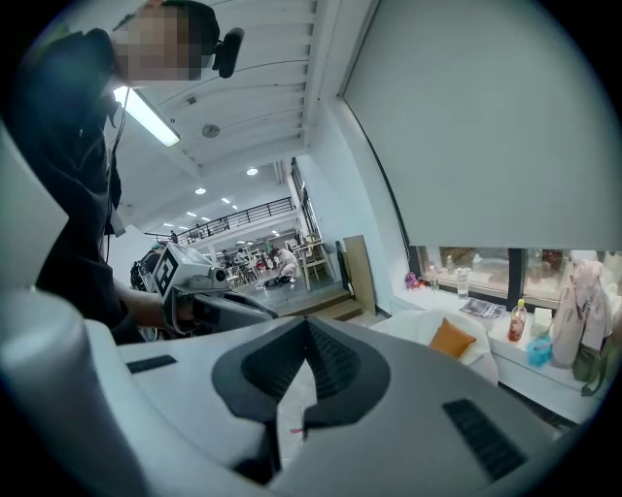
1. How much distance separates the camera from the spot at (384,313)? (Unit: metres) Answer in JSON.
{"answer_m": 1.53}
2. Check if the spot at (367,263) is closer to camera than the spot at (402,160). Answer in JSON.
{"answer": false}
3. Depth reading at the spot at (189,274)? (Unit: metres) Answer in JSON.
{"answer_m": 0.16}
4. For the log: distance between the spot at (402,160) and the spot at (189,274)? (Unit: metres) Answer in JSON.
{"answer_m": 1.46}
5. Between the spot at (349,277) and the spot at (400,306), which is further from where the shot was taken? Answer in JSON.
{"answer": "spot at (349,277)"}
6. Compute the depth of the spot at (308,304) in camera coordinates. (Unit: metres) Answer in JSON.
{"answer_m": 2.15}
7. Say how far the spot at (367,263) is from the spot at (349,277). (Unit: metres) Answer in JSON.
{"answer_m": 0.74}
